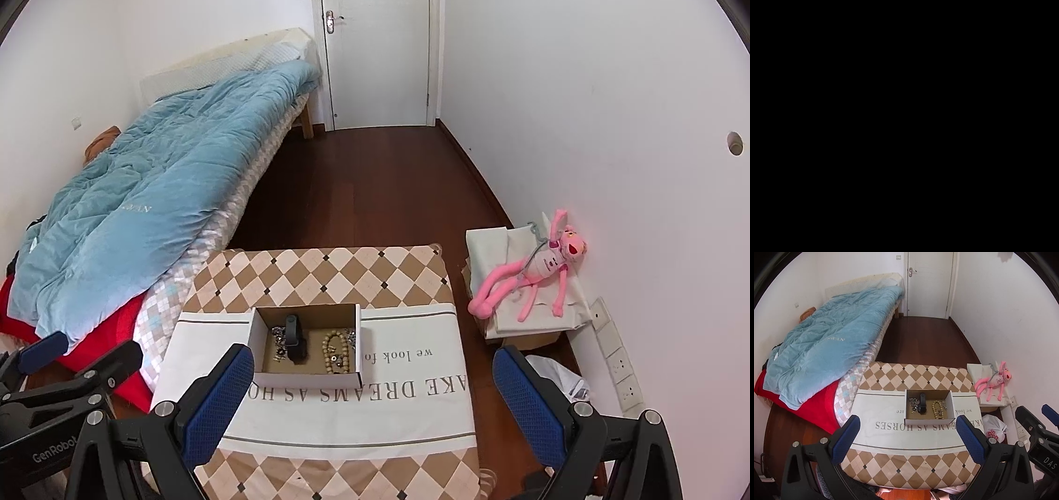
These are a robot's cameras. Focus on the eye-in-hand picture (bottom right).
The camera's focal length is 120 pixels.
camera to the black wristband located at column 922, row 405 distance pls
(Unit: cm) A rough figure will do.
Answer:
43
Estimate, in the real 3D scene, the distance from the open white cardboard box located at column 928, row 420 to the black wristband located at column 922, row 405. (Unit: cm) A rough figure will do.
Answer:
7
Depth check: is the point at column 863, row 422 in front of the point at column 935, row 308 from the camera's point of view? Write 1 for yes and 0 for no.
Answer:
1
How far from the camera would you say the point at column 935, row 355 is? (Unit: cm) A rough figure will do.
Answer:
137
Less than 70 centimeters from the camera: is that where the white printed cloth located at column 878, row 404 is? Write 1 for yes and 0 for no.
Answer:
1
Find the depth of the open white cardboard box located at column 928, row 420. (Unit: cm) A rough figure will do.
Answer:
38
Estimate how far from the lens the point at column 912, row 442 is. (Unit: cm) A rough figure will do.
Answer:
38
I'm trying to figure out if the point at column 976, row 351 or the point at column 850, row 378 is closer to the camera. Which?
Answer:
point at column 850, row 378
